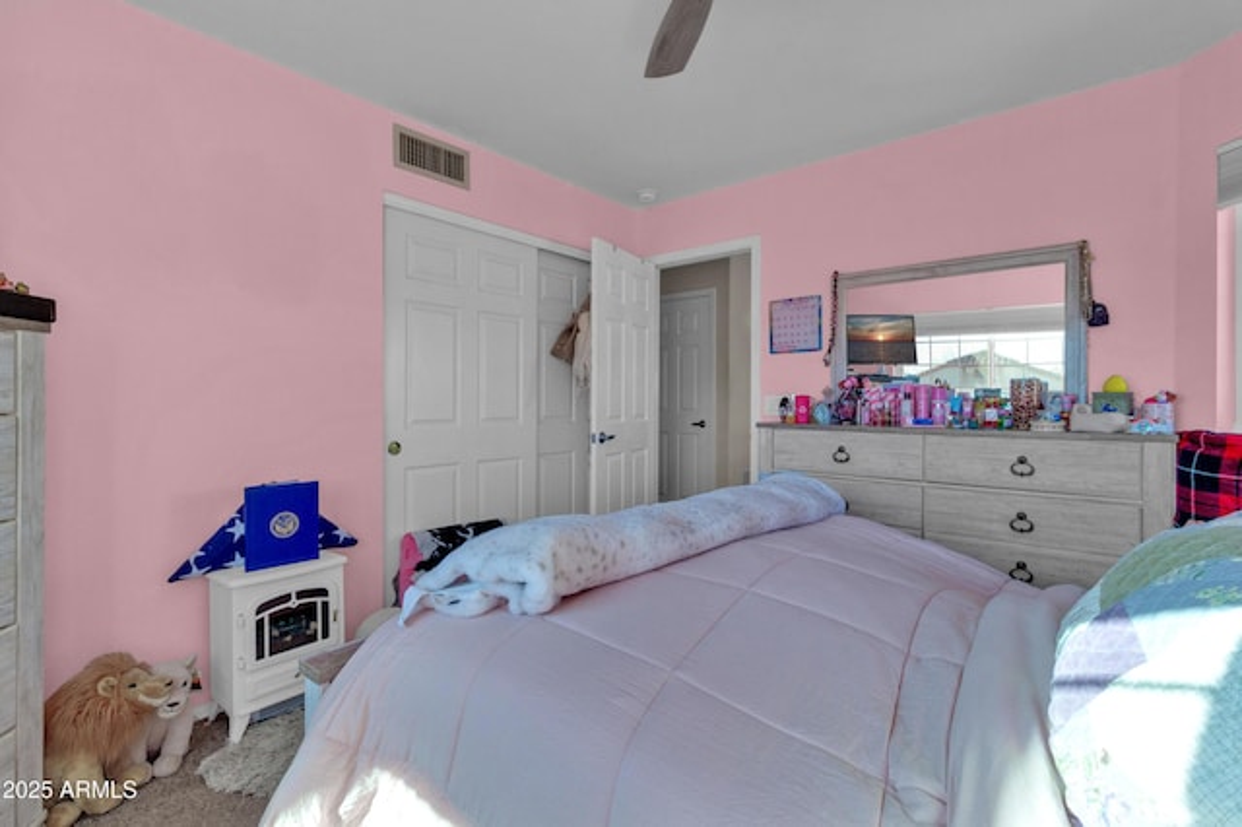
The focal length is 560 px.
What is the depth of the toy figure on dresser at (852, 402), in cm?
297.7
